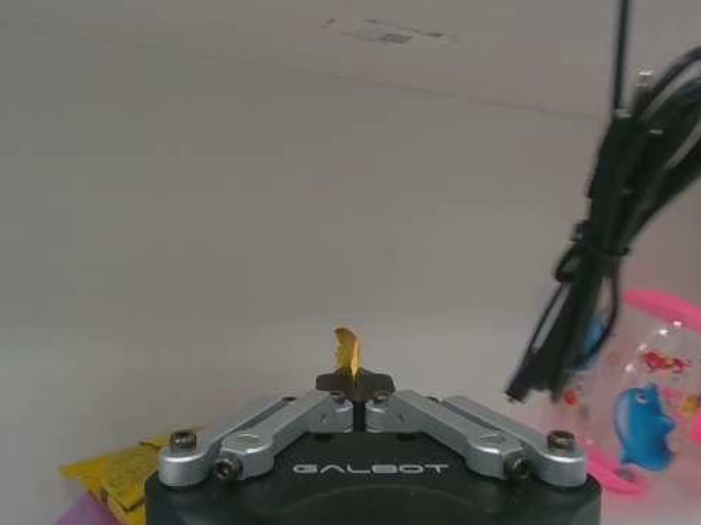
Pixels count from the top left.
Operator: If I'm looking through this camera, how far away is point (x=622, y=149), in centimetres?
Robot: 18.1
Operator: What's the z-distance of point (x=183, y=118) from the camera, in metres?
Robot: 0.405
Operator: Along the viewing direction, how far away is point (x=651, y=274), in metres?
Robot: 0.633
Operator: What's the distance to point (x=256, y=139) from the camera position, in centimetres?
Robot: 43.1
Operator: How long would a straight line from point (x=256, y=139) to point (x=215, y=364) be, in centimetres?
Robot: 17.9
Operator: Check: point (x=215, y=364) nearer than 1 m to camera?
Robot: yes
